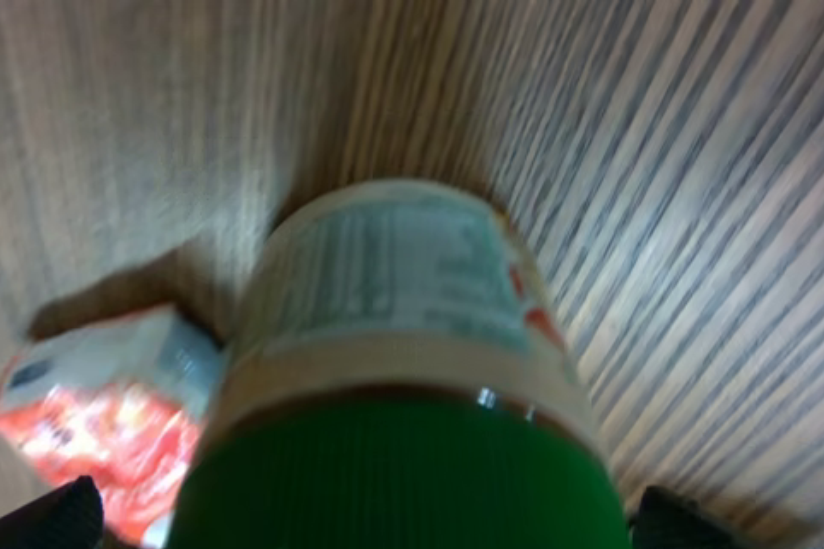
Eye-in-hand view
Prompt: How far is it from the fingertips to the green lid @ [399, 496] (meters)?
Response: 0.042 m.

